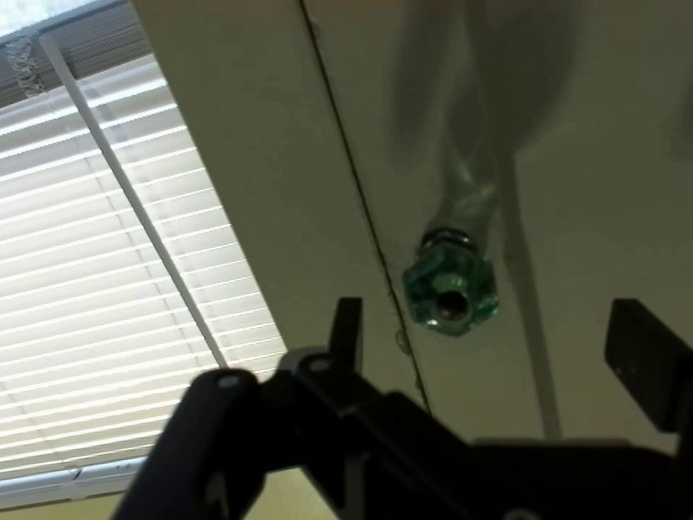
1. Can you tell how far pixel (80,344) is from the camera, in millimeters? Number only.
674
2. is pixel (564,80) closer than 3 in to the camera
No.
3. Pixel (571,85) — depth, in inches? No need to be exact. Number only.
6
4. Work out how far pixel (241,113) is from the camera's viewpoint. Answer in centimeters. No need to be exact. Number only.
16
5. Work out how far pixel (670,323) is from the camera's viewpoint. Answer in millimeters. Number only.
184
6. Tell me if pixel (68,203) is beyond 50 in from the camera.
No.
